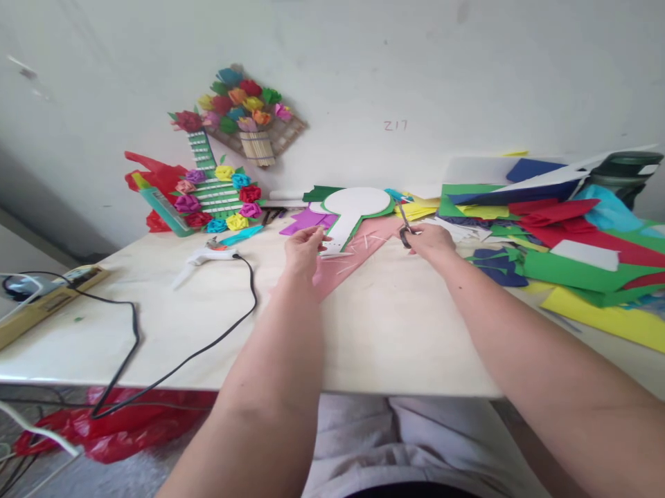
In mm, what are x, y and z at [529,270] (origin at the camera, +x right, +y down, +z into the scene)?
(312, 45, 331)

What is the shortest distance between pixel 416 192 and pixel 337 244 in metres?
0.427

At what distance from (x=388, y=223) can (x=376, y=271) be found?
0.213 metres

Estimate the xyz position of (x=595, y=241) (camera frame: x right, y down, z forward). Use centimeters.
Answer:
(44.2, -1.8, 34.5)

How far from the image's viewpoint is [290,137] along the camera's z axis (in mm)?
637

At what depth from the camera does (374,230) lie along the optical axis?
0.506 m

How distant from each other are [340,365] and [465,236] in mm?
401

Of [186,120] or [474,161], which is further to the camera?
[474,161]

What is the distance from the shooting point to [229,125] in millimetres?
588

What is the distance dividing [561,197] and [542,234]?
14.8 centimetres

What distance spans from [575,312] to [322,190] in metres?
0.679

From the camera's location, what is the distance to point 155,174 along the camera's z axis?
1.917ft

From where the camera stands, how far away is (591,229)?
358 millimetres

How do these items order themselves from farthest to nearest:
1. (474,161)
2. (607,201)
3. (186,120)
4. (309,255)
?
(474,161)
(186,120)
(607,201)
(309,255)

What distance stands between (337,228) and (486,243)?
1.045ft

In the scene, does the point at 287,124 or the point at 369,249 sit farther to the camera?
the point at 287,124

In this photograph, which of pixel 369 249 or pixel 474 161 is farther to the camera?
pixel 474 161

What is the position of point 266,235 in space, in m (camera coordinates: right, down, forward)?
(-0.165, -0.045, 0.552)

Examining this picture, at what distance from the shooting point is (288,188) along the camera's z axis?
752 millimetres

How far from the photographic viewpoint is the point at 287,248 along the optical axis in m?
0.363

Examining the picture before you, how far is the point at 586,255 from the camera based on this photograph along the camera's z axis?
0.329 meters

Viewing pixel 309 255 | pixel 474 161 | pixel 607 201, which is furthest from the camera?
pixel 474 161

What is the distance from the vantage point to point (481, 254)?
0.394m
